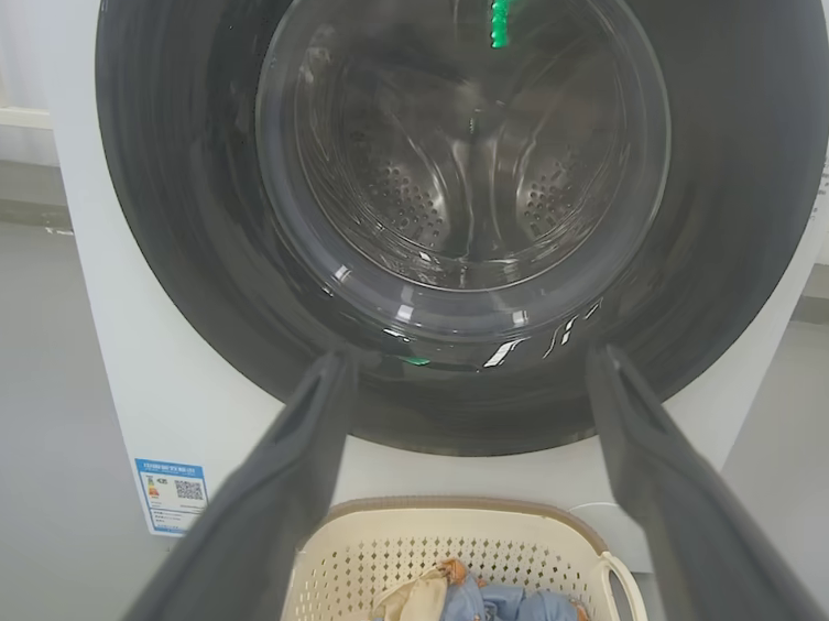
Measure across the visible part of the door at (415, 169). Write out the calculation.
True size ~ 48.7 cm
Opposite edges: (109, 169), (821, 169)
Apparent size = 821 - 109 = 712 px
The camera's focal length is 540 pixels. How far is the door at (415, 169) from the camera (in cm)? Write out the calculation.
Depth = focal length * true size / apparent size = 540 * 48.7 / 712 = 36.9 cm
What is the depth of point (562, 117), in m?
0.41
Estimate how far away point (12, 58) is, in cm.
117.5
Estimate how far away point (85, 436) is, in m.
0.72
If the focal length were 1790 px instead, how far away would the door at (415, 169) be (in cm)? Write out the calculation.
Depth = focal length * true size / apparent size = 1790 * 48.7 / 712 = 122.4 cm
